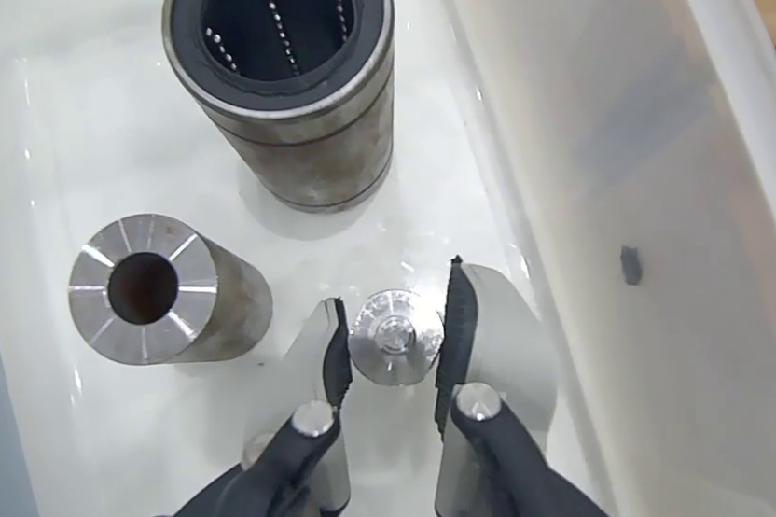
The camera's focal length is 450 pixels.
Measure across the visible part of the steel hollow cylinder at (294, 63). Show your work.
Real span ≈ 4.8 cm
Edge pixels: (169, 62), (392, 64)
Apparent span = sqrt((392 - 169)^2 + (64 - 62)^2) = 223 px
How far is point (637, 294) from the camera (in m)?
0.11
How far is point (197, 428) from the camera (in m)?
0.15
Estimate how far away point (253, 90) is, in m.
0.09
